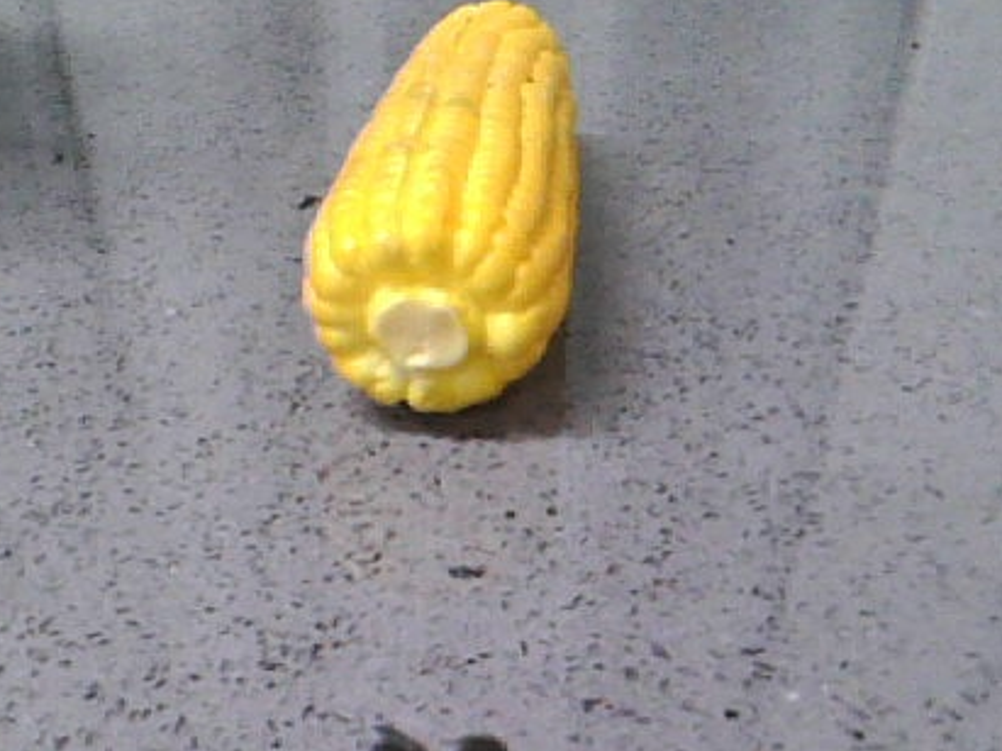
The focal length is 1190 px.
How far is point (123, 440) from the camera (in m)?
0.24
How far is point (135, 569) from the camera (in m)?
0.20
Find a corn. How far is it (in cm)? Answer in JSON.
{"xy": [452, 208], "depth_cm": 21.5}
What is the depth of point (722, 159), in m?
0.35
